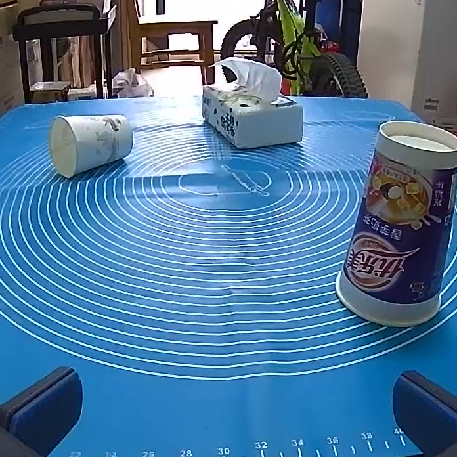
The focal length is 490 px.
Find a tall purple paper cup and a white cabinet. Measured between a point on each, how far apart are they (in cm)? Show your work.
Tall purple paper cup: pixel (401, 229), depth: about 29.3 cm
White cabinet: pixel (424, 25), depth: about 137.7 cm
Gap in the image plane: about 87.9 cm
Depth gap = 137.7 - 29.3 = 108.4 cm
Straight-line distance = sqrt(gap in the image plane^2 + depth gap^2) = sqrt(87.9^2 + 108.4^2) = 139.6 cm
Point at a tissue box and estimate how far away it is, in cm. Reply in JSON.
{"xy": [253, 114], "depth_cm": 56.1}
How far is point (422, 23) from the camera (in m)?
1.379
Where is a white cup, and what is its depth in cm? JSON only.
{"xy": [90, 144], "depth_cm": 48.7}
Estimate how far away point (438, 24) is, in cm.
136.7
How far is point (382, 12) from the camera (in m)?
1.686
